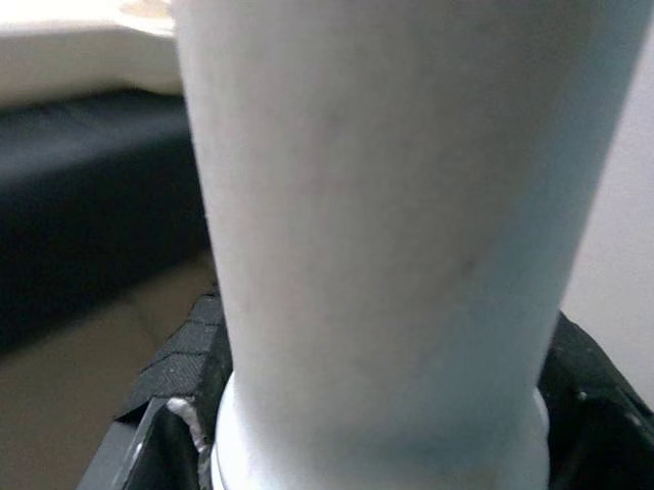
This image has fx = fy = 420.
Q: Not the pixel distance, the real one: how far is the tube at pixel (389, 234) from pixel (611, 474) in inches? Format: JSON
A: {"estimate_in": 2}
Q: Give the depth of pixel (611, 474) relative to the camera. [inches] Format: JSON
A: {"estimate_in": 2}
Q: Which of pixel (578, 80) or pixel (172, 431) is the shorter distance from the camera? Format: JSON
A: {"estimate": "pixel (578, 80)"}
